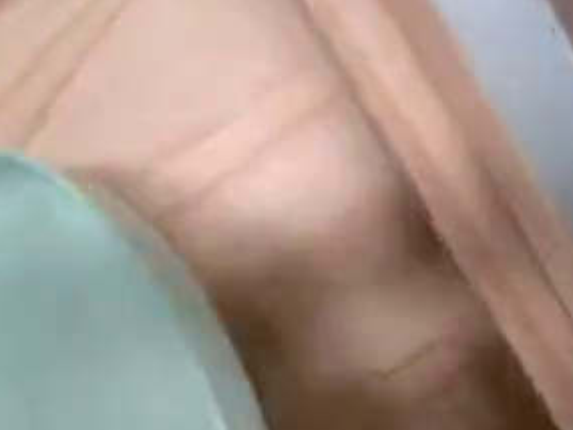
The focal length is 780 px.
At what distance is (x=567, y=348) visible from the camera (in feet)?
0.60

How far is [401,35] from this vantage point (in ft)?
0.57

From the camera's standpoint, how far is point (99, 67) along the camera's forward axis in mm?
269

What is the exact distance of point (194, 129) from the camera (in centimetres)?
26.9

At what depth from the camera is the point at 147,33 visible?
10.49 inches

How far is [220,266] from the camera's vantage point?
0.28 metres

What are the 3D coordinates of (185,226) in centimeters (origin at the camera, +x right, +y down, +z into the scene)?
(-3.5, 0.4, 27.5)

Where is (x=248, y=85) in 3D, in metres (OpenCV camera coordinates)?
(-0.012, -0.042, 0.266)

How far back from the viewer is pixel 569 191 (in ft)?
0.43

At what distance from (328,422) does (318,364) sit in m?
0.02

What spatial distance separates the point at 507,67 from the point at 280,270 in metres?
0.15

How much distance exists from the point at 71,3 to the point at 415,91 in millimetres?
140

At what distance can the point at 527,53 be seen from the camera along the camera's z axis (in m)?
0.13

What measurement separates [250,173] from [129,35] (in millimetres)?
59

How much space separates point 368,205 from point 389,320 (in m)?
0.04

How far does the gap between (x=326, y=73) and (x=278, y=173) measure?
3.7 cm

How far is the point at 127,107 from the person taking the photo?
10.62 inches

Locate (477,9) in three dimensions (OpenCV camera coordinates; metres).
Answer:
(0.031, -0.033, 0.130)
